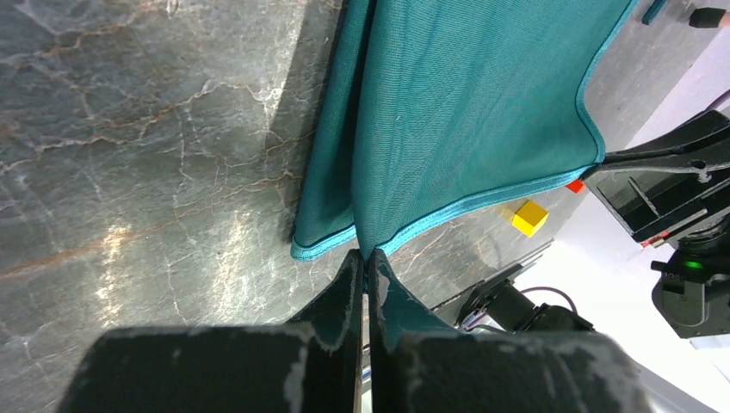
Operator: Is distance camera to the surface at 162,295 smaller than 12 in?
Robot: yep
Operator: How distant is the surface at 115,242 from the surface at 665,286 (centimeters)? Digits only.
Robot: 44.7
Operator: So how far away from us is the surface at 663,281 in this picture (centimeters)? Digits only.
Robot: 36.0
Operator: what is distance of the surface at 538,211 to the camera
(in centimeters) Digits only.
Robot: 40.6
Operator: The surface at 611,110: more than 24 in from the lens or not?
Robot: nope
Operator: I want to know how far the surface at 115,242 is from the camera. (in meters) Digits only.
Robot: 0.103
